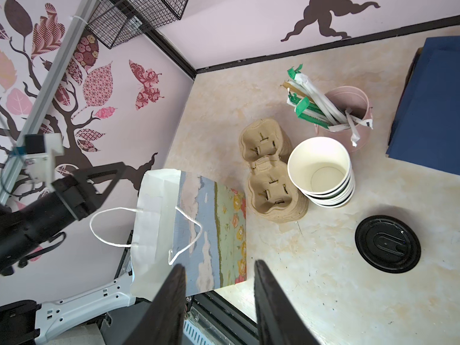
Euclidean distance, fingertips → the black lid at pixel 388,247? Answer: 16.5 in.
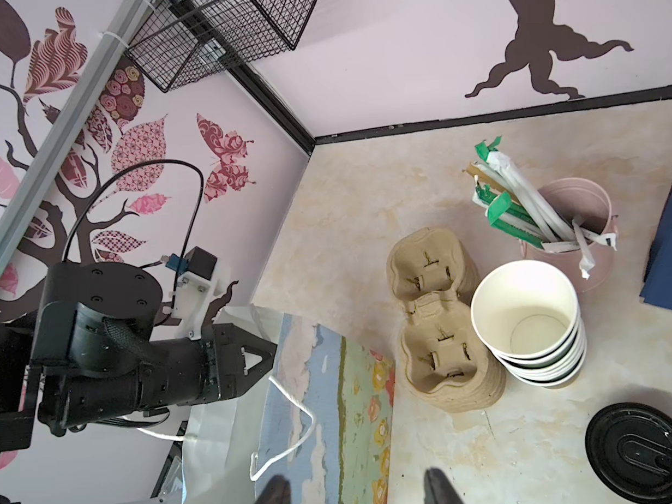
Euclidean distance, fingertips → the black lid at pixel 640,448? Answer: 16.9 in.
